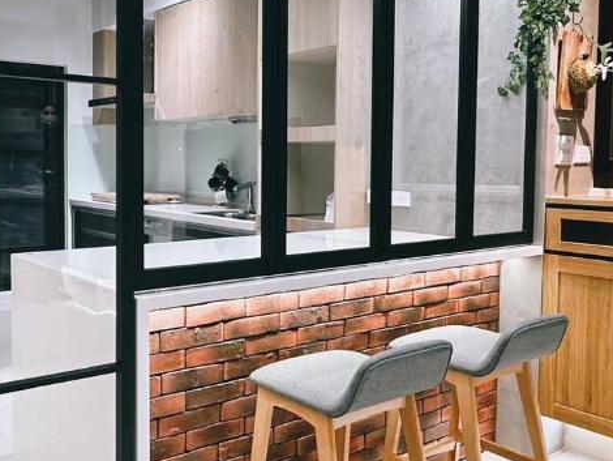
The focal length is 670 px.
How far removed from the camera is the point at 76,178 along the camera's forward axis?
6.30ft

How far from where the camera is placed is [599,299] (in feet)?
11.0

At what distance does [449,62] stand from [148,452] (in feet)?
6.93

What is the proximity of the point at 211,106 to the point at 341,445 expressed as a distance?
4.41 ft

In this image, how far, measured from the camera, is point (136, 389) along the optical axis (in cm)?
202

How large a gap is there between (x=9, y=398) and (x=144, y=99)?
1016 mm

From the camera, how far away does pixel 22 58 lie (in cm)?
179

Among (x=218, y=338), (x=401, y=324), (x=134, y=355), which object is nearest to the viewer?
(x=134, y=355)

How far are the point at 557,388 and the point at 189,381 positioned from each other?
6.63 feet

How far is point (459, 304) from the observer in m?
3.45

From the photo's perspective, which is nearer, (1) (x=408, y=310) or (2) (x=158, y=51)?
(2) (x=158, y=51)

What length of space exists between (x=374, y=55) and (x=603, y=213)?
54.4 inches

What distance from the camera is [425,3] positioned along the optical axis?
300 cm

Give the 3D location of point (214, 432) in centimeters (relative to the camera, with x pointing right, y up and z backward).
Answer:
(-34, -73, -246)

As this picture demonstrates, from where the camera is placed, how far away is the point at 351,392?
6.78 feet

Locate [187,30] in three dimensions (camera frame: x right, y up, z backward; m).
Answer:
(-0.42, 0.70, -2.30)

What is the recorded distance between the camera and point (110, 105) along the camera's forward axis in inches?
75.8

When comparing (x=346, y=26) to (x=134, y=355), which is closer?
(x=134, y=355)

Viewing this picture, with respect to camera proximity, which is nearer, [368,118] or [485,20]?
[368,118]

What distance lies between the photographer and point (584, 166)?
3.77 meters

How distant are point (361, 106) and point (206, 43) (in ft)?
2.29

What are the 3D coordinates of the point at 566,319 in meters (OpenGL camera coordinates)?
(0.98, -0.33, -2.71)

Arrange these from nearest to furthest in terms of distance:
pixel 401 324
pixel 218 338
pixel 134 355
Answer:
pixel 134 355 → pixel 218 338 → pixel 401 324
